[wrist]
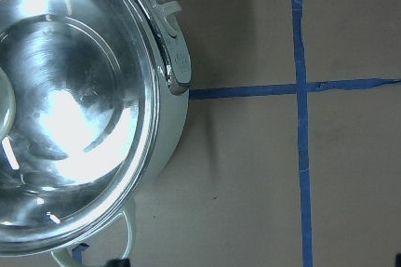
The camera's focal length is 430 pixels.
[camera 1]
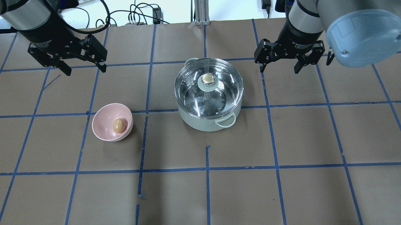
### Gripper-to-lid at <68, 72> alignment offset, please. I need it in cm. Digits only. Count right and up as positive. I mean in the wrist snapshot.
-15.1, +6.5

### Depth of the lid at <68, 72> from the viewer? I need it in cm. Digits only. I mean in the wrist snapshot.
37.6

